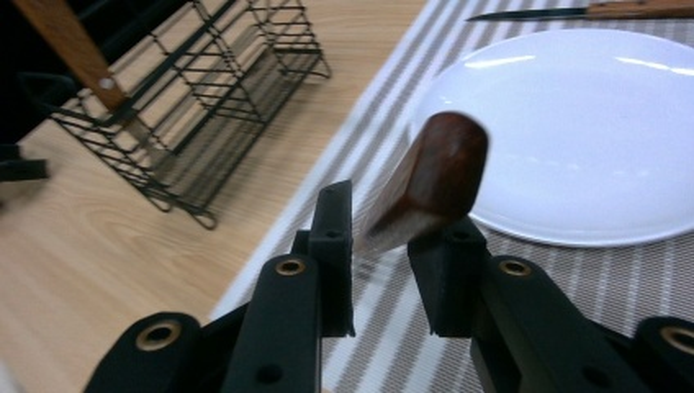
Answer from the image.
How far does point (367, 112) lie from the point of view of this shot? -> I'd say 33.0 cm.
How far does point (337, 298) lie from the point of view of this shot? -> I'd say 8.0 cm.
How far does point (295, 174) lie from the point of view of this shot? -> I'd say 30.8 cm.
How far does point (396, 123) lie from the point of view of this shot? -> I'd say 30.9 cm.
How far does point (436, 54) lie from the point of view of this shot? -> I'd say 35.2 cm.
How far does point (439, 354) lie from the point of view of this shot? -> I'd say 19.1 cm.
